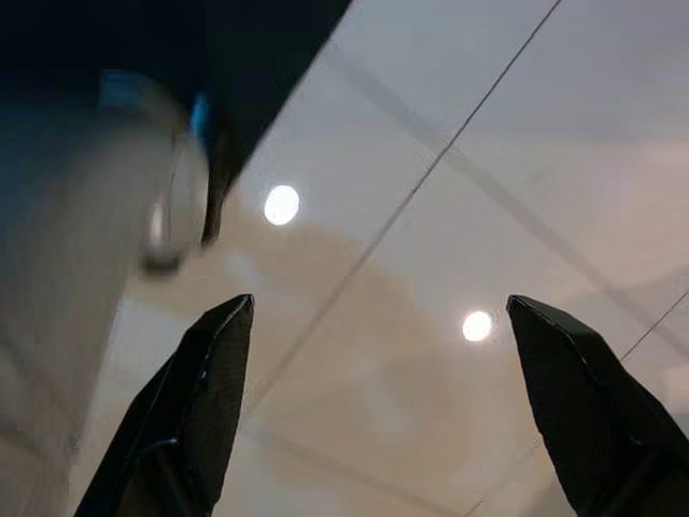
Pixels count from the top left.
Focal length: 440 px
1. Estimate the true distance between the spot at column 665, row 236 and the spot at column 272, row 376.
About 30.3 inches
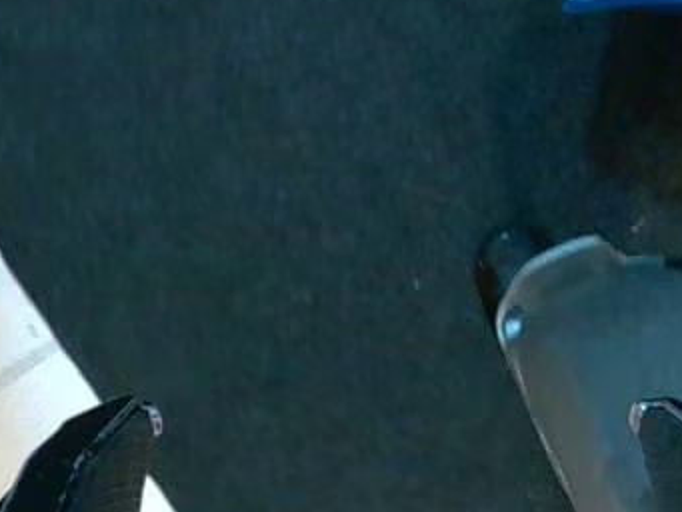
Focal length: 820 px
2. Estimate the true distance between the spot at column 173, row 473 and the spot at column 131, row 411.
About 25.7 inches
